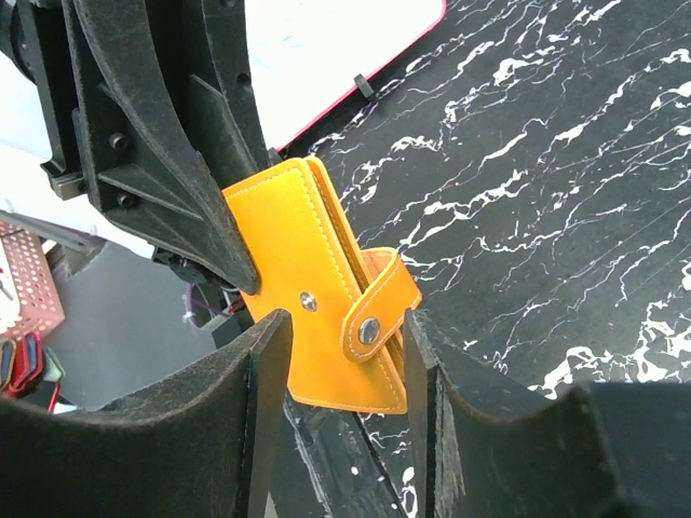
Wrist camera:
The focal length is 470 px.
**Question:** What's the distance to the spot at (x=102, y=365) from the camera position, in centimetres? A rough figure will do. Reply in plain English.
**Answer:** The z-distance from the camera to the spot at (x=102, y=365) is 70 cm.

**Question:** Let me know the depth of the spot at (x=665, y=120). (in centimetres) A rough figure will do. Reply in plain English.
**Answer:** From the lens, the spot at (x=665, y=120) is about 43 cm away.

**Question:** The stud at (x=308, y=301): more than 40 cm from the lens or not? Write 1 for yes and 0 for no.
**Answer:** 0

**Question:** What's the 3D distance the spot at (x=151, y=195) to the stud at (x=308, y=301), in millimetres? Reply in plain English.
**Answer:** The estimated distance from the stud at (x=308, y=301) to the spot at (x=151, y=195) is 80 mm.

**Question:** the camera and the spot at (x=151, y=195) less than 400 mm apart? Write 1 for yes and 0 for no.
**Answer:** 1

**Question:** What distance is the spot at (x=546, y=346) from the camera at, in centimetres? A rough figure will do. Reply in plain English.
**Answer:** From where the picture was taken, the spot at (x=546, y=346) is about 41 cm away.

